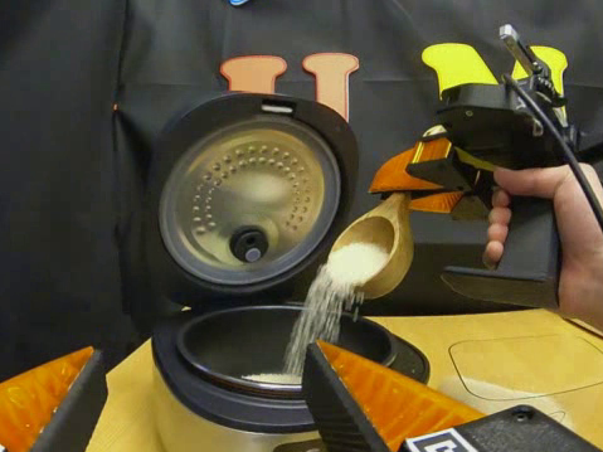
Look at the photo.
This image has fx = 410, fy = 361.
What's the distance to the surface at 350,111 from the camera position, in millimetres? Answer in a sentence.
In this image, the depth of the surface at 350,111 is roughly 836 millimetres.
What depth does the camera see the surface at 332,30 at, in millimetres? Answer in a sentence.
By my estimate, the surface at 332,30 is 826 millimetres from the camera.
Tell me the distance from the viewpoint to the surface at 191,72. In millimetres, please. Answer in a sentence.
Along the camera's viewing axis, the surface at 191,72 is 874 millimetres out.
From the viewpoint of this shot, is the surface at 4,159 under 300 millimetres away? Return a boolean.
False
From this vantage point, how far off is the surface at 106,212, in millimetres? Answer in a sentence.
Measured from the camera, the surface at 106,212 is 875 millimetres away.
